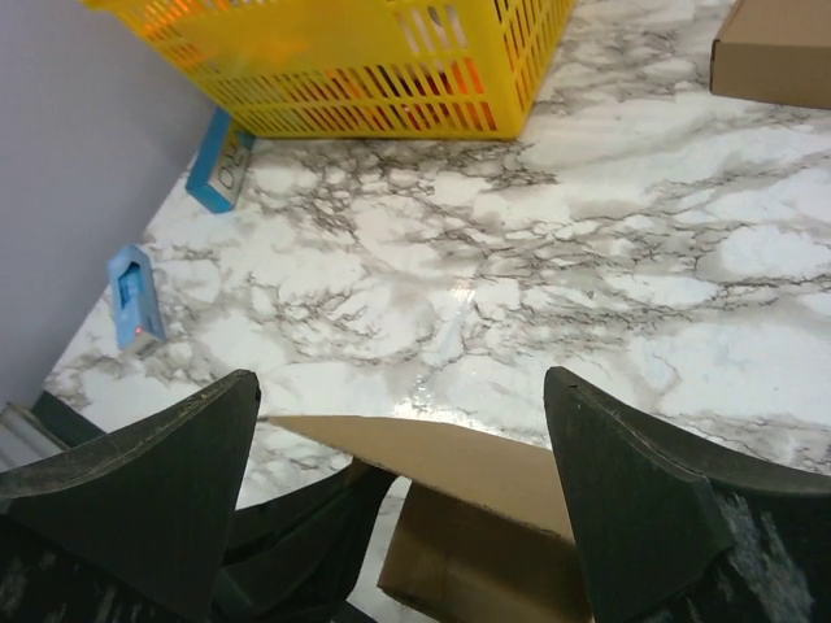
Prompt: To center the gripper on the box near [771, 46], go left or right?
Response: Right.

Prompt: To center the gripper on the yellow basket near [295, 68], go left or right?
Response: Left.

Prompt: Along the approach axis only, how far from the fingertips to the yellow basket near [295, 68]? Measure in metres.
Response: 0.424 metres.

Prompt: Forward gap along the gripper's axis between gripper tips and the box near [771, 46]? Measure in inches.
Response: 11.8 inches.

